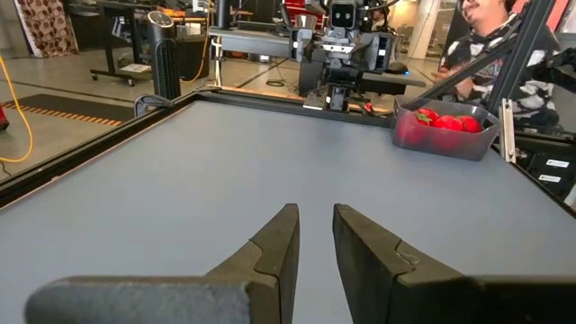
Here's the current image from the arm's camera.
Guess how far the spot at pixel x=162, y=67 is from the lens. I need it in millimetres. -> 1516 mm
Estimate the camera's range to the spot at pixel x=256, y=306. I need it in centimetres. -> 4 cm
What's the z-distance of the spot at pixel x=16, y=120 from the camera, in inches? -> 101 in
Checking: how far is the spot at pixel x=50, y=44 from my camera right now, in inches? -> 179 in
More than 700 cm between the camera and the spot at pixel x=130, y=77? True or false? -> false
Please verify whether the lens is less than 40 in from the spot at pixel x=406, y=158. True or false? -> true
